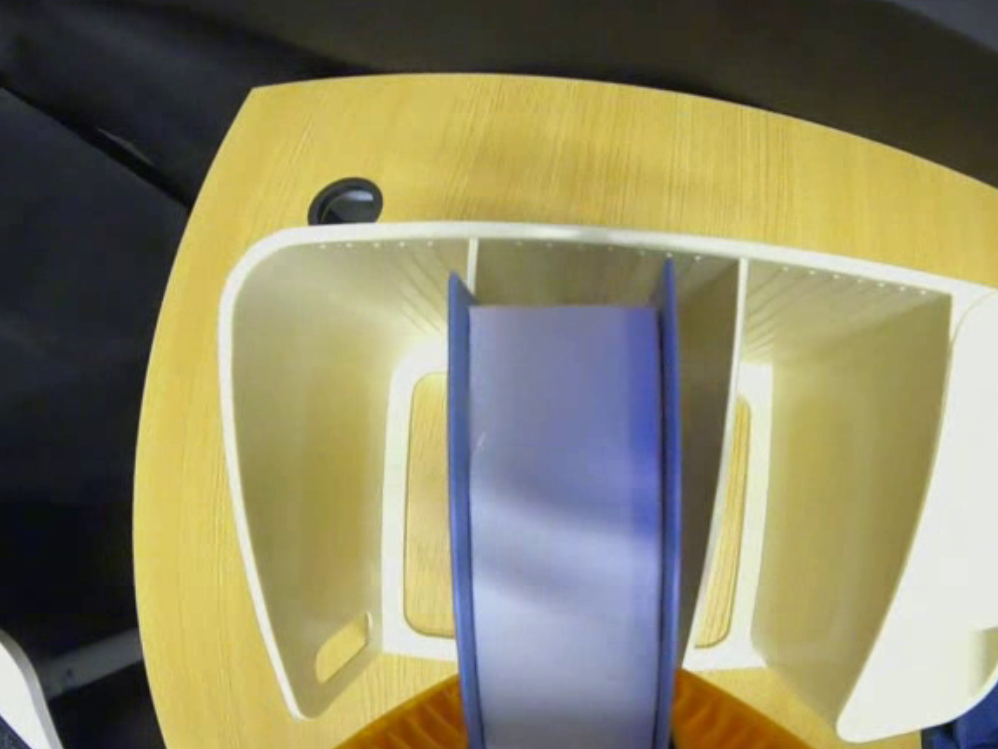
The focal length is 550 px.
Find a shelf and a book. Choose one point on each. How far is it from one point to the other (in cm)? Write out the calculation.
Shelf: at (301, 503), depth ≈ 20.2 cm
Book: at (562, 572), depth ≈ 9.3 cm
Difference in the image plane ≈ 10.8 cm
Depth difference = 20.2 - 9.3 = 10.9 cm
Total distance = √(difference in the image plane² + depth difference²) = √(10.8² + 10.9²) = 15.3 cm
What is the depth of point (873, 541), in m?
0.193
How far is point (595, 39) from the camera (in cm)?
27.2
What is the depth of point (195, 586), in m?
0.294
